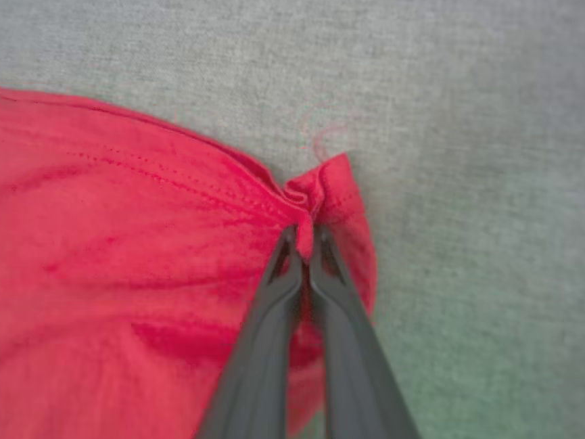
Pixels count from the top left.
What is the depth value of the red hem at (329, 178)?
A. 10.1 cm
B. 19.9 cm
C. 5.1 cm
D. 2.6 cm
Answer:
A
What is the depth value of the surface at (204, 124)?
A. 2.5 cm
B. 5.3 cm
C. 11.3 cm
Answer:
C
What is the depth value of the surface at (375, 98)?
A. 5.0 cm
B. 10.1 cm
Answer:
B
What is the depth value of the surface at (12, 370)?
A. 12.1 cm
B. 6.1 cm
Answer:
A
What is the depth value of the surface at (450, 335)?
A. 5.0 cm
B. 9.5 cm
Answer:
B
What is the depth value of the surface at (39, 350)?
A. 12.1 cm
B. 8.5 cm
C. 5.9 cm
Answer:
A
